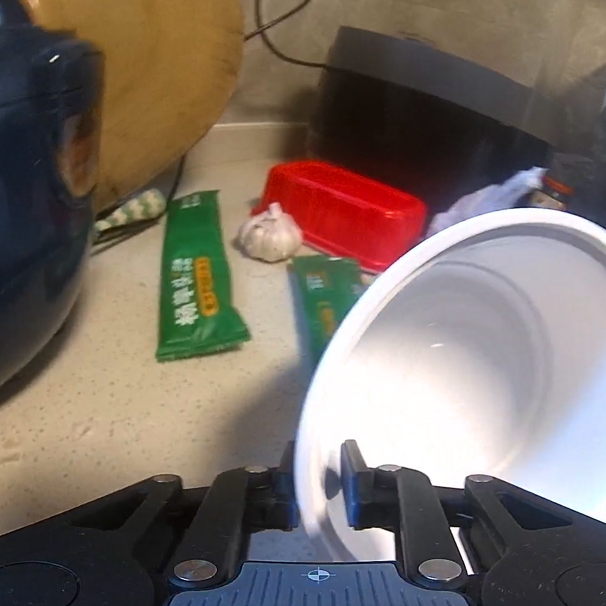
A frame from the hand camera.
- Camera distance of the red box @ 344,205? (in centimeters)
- 35.6 cm
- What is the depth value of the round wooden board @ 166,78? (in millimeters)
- 293 mm
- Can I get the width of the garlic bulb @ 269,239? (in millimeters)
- 50 mm
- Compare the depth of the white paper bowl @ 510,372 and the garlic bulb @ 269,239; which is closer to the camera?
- the white paper bowl
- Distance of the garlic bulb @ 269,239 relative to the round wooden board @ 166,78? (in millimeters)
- 186 mm
